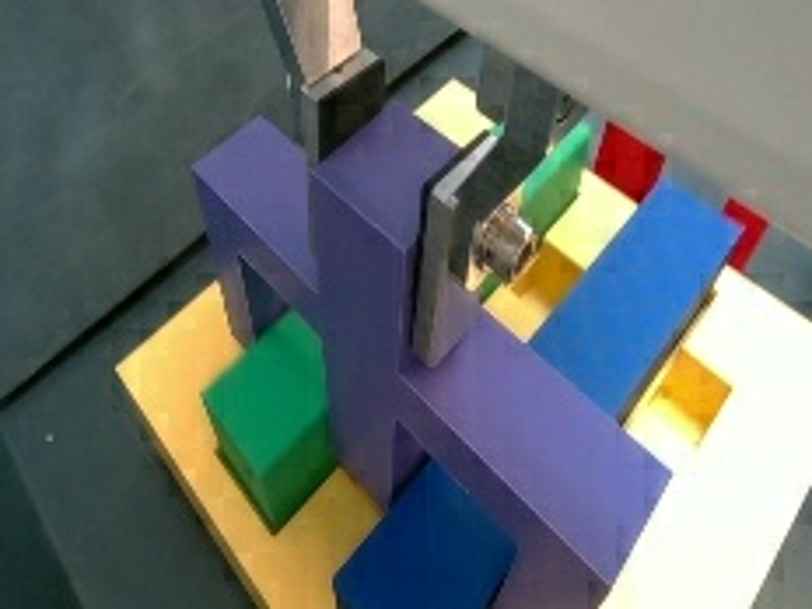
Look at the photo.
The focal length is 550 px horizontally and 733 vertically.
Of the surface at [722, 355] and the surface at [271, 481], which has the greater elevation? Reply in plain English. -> The surface at [271, 481] is higher.
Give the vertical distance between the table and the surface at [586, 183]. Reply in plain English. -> Its height is 53 millimeters.
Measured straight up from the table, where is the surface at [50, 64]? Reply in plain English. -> It's 84 millimeters up.
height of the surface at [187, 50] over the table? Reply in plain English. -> It's 65 millimeters up.
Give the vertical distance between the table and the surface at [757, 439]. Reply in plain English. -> It's 54 millimeters up.
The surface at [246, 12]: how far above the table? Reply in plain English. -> Its height is 66 millimeters.
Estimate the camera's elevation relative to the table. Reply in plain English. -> It's 242 millimeters up.
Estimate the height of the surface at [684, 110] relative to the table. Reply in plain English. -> Its height is 205 millimeters.
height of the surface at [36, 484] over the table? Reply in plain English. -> Its height is 0 millimeters.
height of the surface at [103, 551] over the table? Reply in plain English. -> Its height is 0 millimeters.
